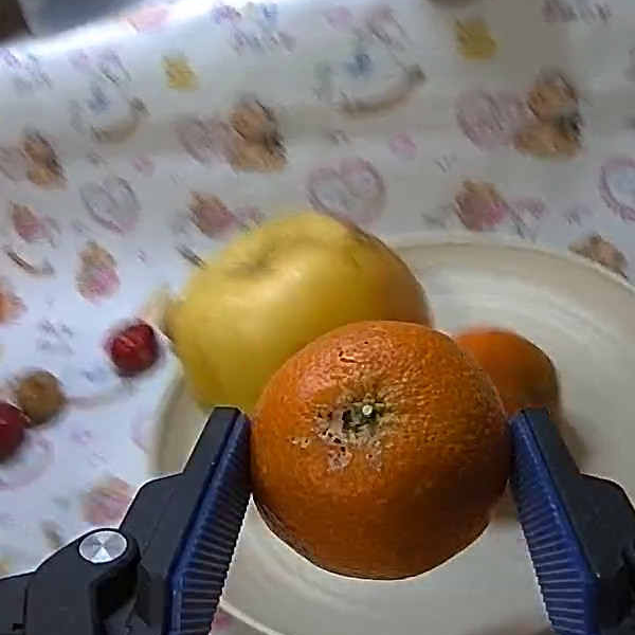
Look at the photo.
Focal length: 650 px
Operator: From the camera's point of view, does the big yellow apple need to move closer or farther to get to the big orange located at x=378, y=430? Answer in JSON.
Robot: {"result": "closer"}
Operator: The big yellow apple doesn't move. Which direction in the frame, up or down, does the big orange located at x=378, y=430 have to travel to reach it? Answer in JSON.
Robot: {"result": "up"}
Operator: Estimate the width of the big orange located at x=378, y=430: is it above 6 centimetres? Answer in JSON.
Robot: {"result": false}
